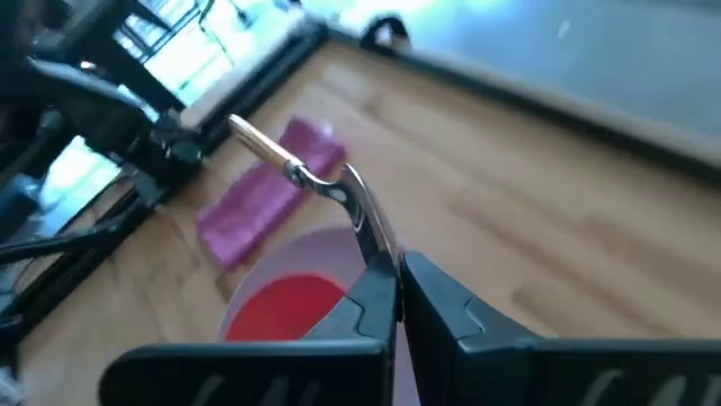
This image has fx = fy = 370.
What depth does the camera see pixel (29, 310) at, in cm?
about 59.2 centimetres
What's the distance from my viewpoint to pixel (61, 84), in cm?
about 23.0 centimetres
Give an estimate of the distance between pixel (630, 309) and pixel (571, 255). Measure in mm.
about 61 millimetres
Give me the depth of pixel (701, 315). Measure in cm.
about 28.0 centimetres
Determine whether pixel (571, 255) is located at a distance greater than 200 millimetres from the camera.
yes
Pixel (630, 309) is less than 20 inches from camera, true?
yes
